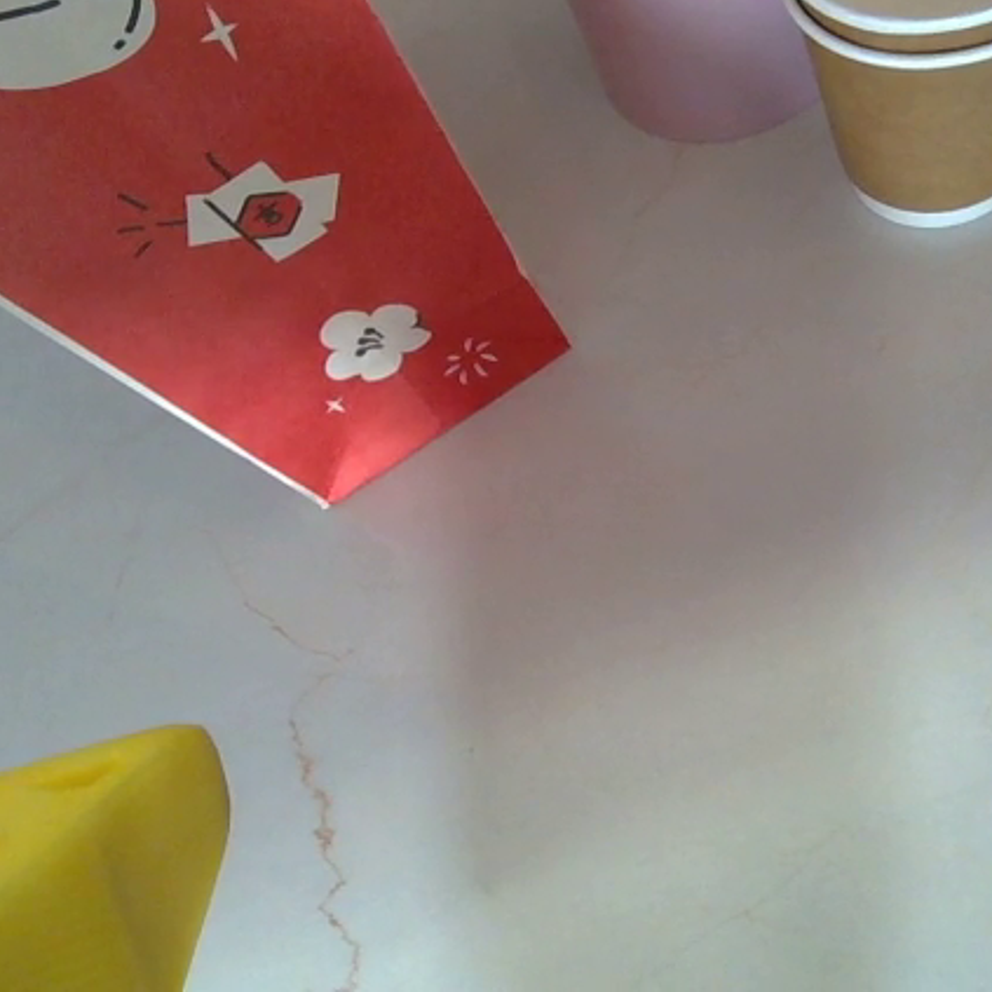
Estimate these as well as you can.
Is a 0.3 metres forward movement of the gripper going to overshoot the red paper bag at pixel (134, 102) with the fingertips? Return a boolean.
True
Horizontally in the photo, is the path from the red paper bag at pixel (134, 102) to the lidless tan paper cup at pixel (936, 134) to the right or to the left?
Right
